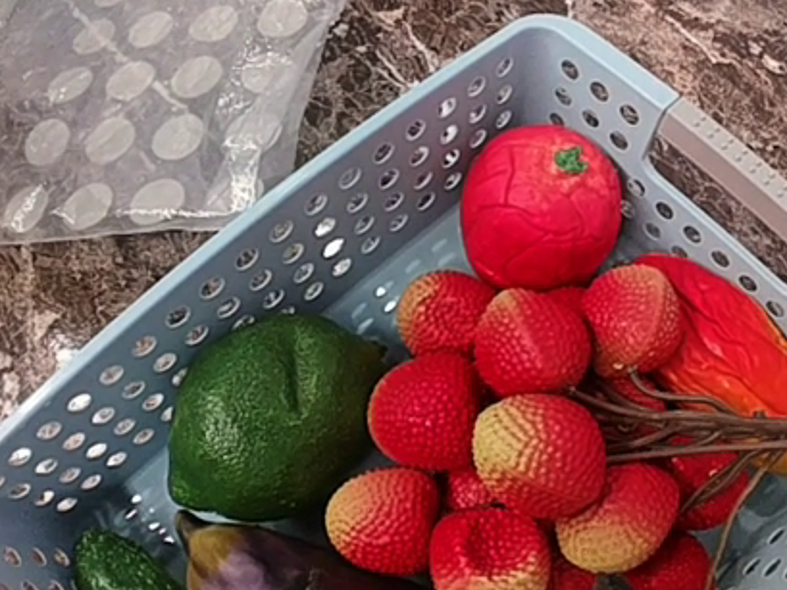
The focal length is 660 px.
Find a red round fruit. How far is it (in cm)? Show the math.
Position in the image: (541, 191)
Edges: (460, 207), (620, 207)
Span in the image = 620 - 460 = 160 px
Physical span: about 5.9 cm
Distance from the camera = focal length * physical span / span in the image = 660 * 5.9 / 160 = 24.3 cm
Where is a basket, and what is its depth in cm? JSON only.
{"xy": [349, 229], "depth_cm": 24.3}
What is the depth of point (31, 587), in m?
0.177
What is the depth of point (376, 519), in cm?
19.4
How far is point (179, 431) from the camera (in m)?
0.195
